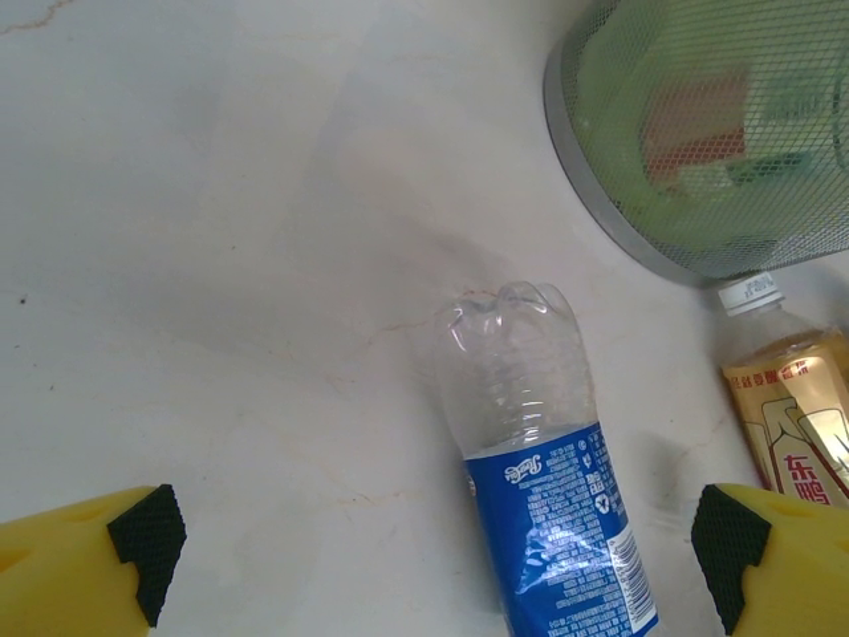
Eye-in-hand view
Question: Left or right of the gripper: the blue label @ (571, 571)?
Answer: Easy: right.

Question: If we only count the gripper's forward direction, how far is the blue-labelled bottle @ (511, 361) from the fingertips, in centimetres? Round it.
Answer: That'd be 10 cm.

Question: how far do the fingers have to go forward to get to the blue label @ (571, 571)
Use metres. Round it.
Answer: 0.06 m more.

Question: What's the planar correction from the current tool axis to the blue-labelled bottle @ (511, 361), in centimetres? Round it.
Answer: Move 3 cm to the right and 3 cm down.

